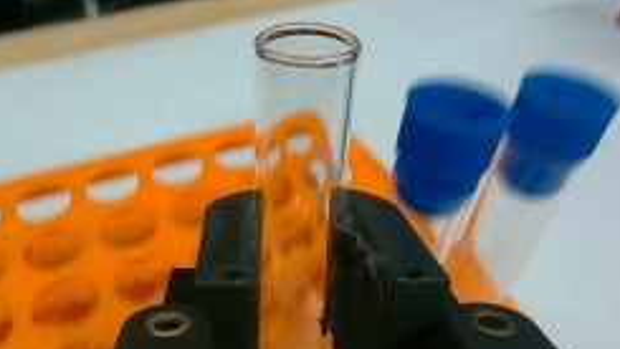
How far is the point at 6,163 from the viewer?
258mm

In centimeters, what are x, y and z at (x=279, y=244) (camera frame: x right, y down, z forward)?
(-0.5, 1.1, 8.2)

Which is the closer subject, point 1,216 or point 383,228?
point 383,228

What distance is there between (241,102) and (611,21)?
0.887 feet

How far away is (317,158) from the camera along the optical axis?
76 millimetres

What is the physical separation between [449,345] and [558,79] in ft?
0.19

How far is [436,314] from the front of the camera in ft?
0.24

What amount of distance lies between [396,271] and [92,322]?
0.10m

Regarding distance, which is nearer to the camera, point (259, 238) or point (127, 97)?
point (259, 238)

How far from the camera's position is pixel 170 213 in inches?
6.66

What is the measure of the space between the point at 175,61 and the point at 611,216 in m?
0.25

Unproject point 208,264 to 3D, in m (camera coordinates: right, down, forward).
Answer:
(-0.015, 0.013, 0.077)

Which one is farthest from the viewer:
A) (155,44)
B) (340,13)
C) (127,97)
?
(340,13)

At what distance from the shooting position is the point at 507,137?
107mm

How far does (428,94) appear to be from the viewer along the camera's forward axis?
0.308 ft

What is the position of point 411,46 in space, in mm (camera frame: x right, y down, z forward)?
(63, -81, 369)

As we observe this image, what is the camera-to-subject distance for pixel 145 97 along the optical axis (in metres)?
0.31

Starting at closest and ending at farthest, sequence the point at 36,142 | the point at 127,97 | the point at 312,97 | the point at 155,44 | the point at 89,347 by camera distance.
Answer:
1. the point at 312,97
2. the point at 89,347
3. the point at 36,142
4. the point at 127,97
5. the point at 155,44

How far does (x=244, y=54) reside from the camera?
353mm

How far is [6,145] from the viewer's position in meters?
0.27

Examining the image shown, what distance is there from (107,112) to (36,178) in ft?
0.41

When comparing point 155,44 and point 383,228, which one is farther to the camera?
point 155,44

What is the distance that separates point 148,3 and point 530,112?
1973mm
